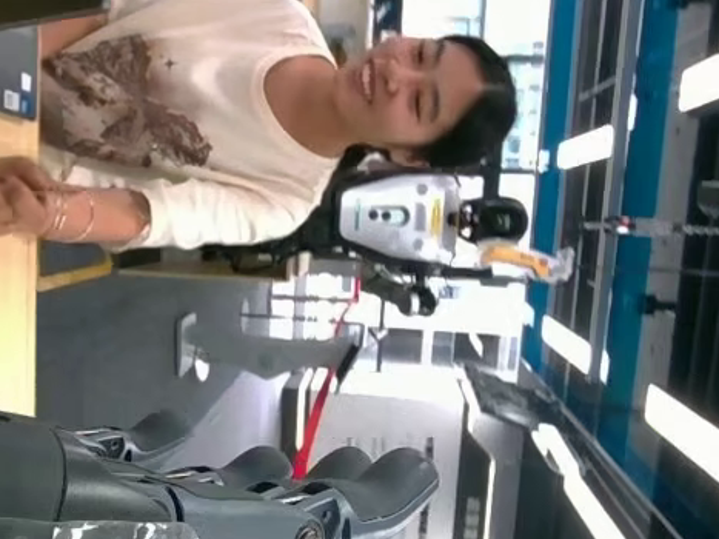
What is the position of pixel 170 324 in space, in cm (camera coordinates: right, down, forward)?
(-96.3, 27.8, 326.3)

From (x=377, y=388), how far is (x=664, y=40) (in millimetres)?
3720

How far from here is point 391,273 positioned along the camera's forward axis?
7.492ft

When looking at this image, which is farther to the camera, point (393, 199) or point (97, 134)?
point (393, 199)

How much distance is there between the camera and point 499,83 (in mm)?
917

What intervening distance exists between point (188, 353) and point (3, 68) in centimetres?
314.5

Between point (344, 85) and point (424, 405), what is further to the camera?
point (424, 405)

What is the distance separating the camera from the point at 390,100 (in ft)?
2.991

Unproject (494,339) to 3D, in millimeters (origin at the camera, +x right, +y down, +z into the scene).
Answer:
(1204, 645, 6225)

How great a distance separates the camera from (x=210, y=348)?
3740mm

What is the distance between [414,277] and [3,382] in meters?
1.762

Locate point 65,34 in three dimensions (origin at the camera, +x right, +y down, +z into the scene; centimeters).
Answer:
(-43.6, -35.0, 94.6)

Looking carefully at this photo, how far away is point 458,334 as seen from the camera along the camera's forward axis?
6.257m

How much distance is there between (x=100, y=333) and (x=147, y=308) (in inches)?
18.17

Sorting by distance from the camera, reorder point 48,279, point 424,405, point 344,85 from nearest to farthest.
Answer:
point 344,85 < point 48,279 < point 424,405

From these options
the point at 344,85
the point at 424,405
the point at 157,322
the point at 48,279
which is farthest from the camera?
the point at 424,405

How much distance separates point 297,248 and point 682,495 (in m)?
2.414

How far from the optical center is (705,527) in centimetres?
309.2

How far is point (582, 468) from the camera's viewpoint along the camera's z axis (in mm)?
4486

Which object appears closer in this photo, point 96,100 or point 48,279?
point 96,100

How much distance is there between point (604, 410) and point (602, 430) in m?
0.182

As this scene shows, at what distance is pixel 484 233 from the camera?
2.297m

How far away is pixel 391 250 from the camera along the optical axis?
2203 mm
